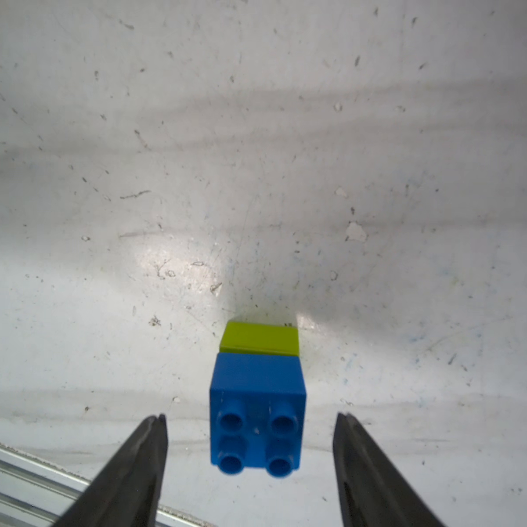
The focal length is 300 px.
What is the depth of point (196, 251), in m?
0.125
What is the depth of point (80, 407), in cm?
15.9
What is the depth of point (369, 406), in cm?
13.7
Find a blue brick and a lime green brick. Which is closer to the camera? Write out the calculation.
Blue brick: pixel (258, 411), depth ≈ 9.6 cm
Lime green brick: pixel (260, 337), depth ≈ 12.2 cm
Compare the depths: 9.6 < 12.2
Closer to the camera: blue brick
